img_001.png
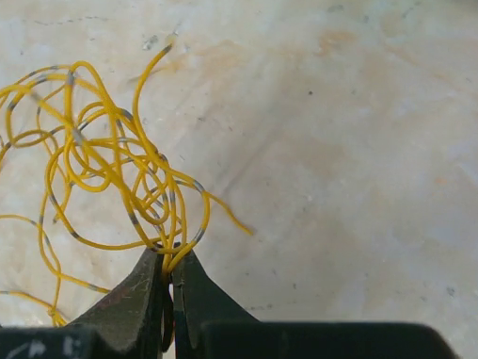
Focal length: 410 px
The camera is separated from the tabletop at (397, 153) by 164 millimetres.
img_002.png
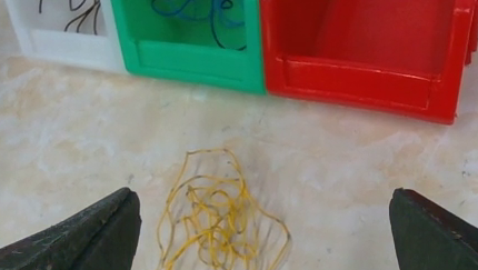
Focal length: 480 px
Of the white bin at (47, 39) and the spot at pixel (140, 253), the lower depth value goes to the spot at pixel (140, 253).
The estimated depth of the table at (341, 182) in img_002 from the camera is 304 millimetres.
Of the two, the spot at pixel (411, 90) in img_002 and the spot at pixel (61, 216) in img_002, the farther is the spot at pixel (61, 216) in img_002.
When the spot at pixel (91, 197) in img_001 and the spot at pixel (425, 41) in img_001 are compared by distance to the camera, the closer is the spot at pixel (425, 41) in img_001.
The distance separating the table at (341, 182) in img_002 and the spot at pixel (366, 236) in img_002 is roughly 38 millimetres.
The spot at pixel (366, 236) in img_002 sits 285 millimetres from the camera.
